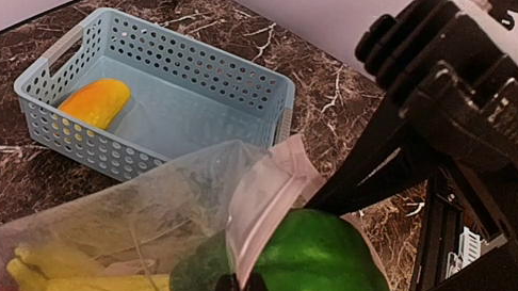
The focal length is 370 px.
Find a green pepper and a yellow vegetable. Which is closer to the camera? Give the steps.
Green pepper: at (328, 289), depth: about 11.5 cm
Yellow vegetable: at (98, 100), depth: about 40.7 cm
Depths: 11.5 < 40.7
Answer: green pepper
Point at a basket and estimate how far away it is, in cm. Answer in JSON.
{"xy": [200, 97], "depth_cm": 53.7}
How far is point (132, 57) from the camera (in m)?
0.528
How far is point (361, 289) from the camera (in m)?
0.121
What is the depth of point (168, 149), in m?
0.447
